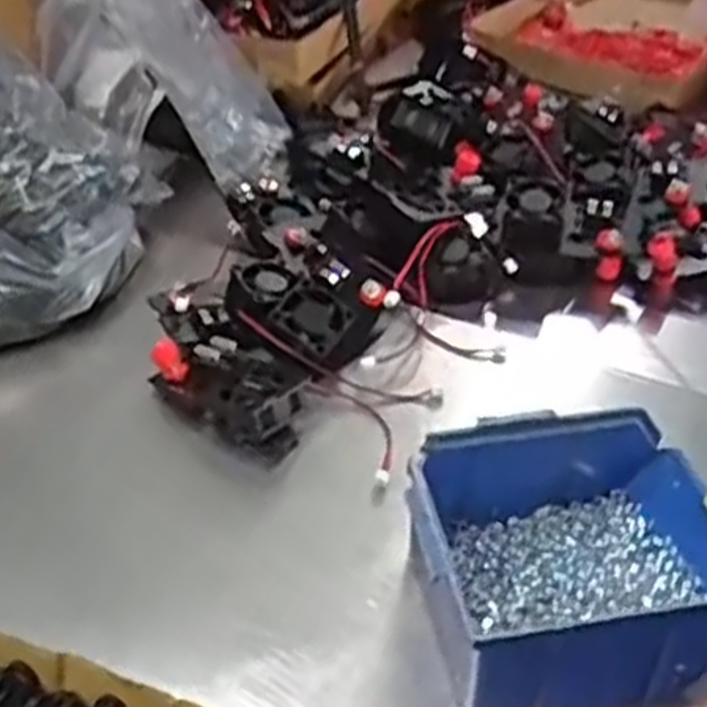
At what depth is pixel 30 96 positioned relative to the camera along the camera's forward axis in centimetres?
69.6

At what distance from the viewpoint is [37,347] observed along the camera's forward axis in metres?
0.66

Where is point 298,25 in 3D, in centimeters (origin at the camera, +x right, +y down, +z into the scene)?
(-5.1, -29.6, 96.6)

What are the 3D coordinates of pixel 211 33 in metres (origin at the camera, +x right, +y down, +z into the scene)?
(-0.114, -0.253, 0.845)

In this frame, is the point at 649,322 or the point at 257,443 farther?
the point at 649,322

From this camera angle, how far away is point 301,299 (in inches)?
24.23

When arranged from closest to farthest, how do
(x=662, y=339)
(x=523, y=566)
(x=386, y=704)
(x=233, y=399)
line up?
(x=386, y=704) < (x=523, y=566) < (x=233, y=399) < (x=662, y=339)

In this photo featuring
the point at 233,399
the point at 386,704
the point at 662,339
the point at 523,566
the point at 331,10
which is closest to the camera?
the point at 386,704

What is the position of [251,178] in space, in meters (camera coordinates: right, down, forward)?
(-0.076, -0.127, 0.766)

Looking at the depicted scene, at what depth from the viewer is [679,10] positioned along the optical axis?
1088 millimetres

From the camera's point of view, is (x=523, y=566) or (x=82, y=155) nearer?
(x=523, y=566)

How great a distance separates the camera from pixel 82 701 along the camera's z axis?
405mm

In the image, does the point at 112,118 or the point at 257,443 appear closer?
the point at 257,443

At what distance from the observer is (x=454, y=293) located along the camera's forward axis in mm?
686

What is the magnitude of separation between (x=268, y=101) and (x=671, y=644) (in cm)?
58.8

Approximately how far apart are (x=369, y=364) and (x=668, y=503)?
19.7 cm

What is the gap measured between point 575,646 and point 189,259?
1.497 feet

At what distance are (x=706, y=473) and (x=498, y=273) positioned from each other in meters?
0.19

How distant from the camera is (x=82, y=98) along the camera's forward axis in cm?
77.0

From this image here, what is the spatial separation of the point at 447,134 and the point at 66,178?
270 millimetres

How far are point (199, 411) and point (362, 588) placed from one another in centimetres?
15.3

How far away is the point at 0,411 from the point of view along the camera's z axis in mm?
663

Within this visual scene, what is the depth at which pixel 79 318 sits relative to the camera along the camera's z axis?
662mm
